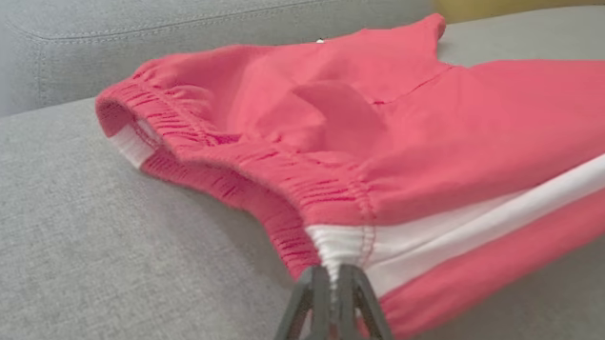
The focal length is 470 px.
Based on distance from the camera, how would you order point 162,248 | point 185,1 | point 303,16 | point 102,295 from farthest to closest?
point 303,16 > point 185,1 > point 162,248 > point 102,295

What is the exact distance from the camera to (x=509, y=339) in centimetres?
16.6

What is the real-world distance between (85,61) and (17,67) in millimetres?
70

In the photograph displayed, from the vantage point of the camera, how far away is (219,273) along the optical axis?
7.29 inches

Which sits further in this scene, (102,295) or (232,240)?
(232,240)

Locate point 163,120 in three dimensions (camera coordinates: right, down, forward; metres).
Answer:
(-0.056, -0.019, 0.196)

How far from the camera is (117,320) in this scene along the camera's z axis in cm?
16.7

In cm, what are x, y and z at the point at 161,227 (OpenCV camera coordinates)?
(-6.1, 2.5, 20.5)

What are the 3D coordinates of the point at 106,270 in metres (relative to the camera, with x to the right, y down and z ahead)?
(-0.078, 0.040, 0.185)

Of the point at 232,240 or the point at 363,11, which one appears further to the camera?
the point at 363,11

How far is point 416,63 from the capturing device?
0.322 metres

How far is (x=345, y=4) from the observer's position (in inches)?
23.64

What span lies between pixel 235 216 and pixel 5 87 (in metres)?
0.414

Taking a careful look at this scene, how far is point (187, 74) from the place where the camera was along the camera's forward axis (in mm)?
231

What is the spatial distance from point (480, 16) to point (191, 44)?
0.430 metres

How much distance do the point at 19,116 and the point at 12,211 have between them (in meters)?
0.106

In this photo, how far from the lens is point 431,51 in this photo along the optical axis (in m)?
0.355

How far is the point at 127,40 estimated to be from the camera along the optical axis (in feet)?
1.590

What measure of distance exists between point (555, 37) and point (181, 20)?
0.365 metres

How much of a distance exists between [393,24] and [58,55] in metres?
0.404

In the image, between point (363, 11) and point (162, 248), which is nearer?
point (162, 248)

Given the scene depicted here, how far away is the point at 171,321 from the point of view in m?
0.167

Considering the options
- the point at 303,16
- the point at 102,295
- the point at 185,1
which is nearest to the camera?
the point at 102,295
